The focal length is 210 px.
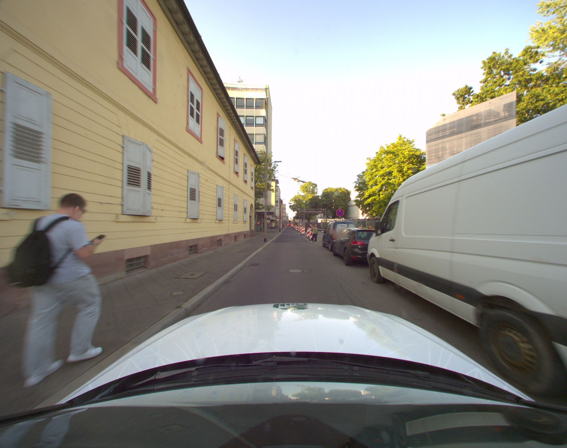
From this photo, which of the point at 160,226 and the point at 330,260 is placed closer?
the point at 160,226

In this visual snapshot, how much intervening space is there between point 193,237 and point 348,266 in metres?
6.72

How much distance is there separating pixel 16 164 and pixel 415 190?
665cm

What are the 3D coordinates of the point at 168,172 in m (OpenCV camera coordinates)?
(-4.23, -1.77, 7.58)

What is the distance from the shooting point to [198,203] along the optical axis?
374 inches

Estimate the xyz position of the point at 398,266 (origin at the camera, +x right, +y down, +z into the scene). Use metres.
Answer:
(2.27, 0.89, 4.35)

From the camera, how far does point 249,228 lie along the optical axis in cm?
2213

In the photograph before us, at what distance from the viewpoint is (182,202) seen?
8554 mm

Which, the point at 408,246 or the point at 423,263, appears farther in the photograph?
the point at 408,246

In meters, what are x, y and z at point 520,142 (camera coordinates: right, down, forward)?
(2.37, -0.81, 2.16)

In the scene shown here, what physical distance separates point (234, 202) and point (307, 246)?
6.44 m

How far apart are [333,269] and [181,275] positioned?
472 cm

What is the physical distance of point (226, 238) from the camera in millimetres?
14191

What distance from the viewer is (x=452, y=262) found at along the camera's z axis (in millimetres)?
2851

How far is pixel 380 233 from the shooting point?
5315 millimetres

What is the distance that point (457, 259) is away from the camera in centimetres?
276

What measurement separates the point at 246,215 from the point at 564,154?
19.3 m

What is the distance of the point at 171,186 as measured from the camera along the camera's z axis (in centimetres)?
775

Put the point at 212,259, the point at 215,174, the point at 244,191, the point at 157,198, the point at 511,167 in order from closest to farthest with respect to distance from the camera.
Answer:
the point at 511,167, the point at 157,198, the point at 212,259, the point at 215,174, the point at 244,191

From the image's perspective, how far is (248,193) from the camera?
2119 cm

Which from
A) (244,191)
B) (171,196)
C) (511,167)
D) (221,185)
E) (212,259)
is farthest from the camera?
(244,191)

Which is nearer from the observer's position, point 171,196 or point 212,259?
point 171,196

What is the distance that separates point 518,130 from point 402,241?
2380mm
